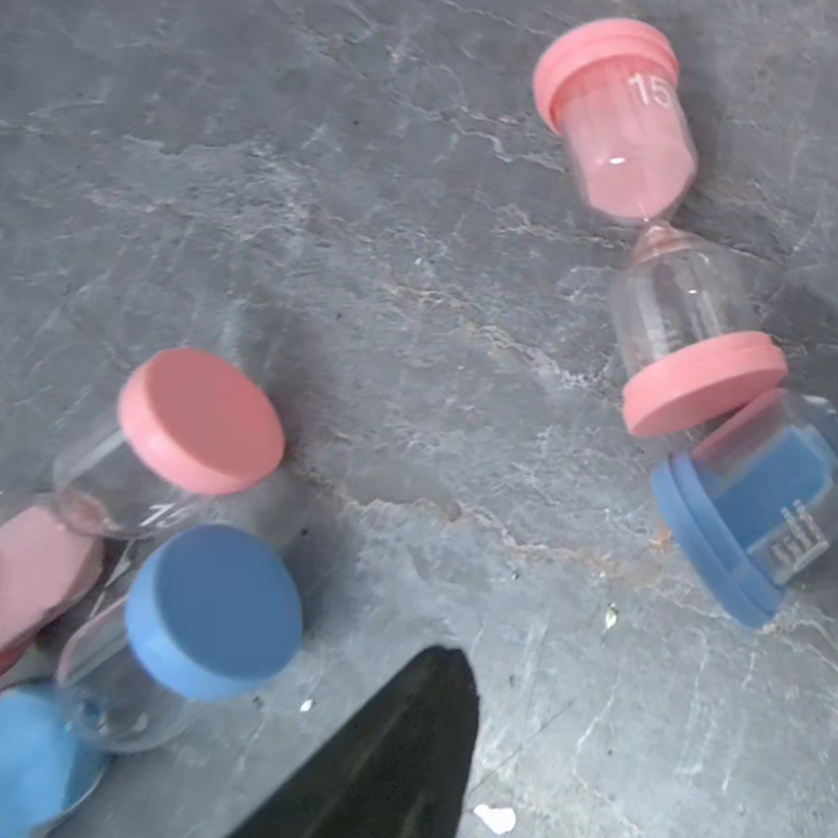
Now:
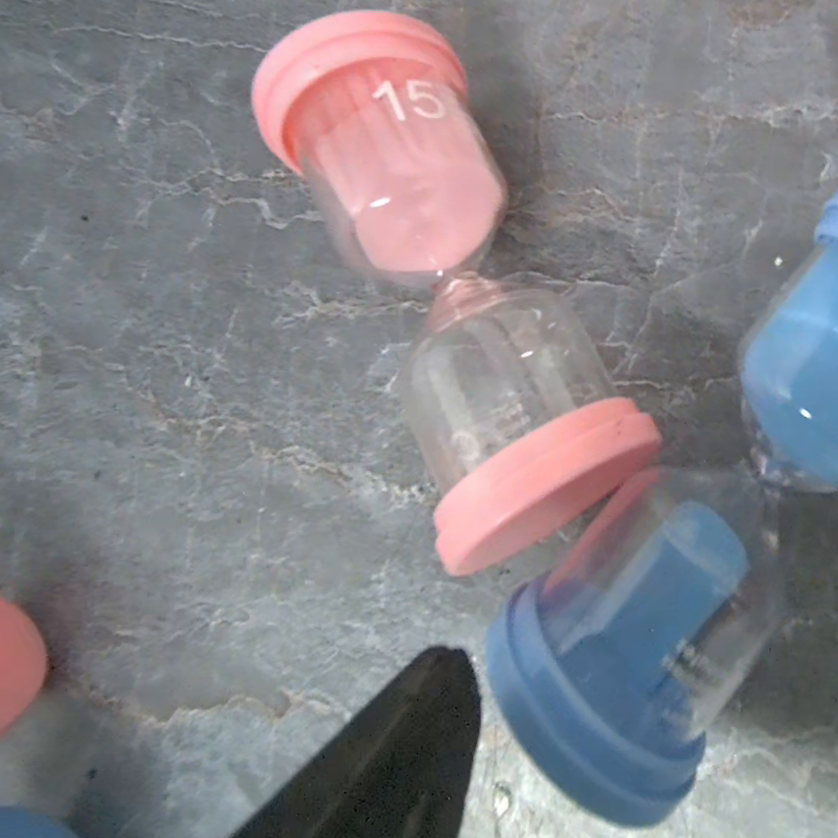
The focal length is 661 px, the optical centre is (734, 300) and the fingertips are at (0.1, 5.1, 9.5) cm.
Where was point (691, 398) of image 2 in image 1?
[804, 354]
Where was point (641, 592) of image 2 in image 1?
[769, 465]
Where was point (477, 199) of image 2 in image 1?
[677, 171]
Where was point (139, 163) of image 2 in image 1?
[403, 90]
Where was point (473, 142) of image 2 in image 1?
[683, 129]
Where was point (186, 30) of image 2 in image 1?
out of view
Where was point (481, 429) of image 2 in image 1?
[669, 332]
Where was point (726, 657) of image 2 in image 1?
[824, 524]
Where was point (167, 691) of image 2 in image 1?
[369, 485]
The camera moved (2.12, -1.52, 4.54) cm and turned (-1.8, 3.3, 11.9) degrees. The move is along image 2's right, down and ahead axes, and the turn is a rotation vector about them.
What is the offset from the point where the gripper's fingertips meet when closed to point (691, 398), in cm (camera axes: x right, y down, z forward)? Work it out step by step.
In image 1: (804, 354)
Lens distortion: small
Without the rotation = (804, 354) rotated by (1.8, -3.3, -11.9) degrees = (773, 322)
Disparity in x = 773 - 691 = 82 px
Pixels from centre = 773 - 734 = 39 px
Depth = (focal length × move right - pixels from centre × move ahead) / disparity = (661 × 2.12 - 39 × 4.54) / 82 = (1401.32 - 177.06) / 82 = 1224.26 / 82 = 14.9 cm
Right of the camera = (x - centre x) × depth / focal length = (691 - 734) × 14.9 / 661 = -1.0 cm
Down from the camera = (y - centre y) × depth / focal length = (398 - 300) × 14.9 / 661 = 2.2 cm
From the fingertips = (right, down, depth) - fingertips = (-1.0, 2.2, 14.9) - (0.1, 5.1, 9.5) = (-1.1, -2.9, 5.4) cm
Between the fingers? no
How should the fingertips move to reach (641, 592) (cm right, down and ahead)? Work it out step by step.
In image 1: (769, 465)
Lens distortion: small
Without the rotation = (769, 465) rotated by (1.8, -3.3, -11.9) degrees = (762, 436)
Disparity in y = 436 - 592 = -156 px
Pixels from centre = 436 - 300 = 136 px
Depth = (focal length × move down - pixels from centre × move ahead) / disparity = (661 × (-1.52) - 136 × 4.54) / (-156) = (-1004.72 - 617.44) / (-156) = -1622.16 / (-156) = 10.4 cm
Right of the camera ≈ -1.5 cm
Down from the camera ≈ 4.3 cm
From the fingertips = (right, down, depth) - fingertips = (-1.5, 4.3, 10.4) - (0.1, 5.1, 9.5) = (-1.6, -0.8, 0.9) cm
Between the fingers? maybe
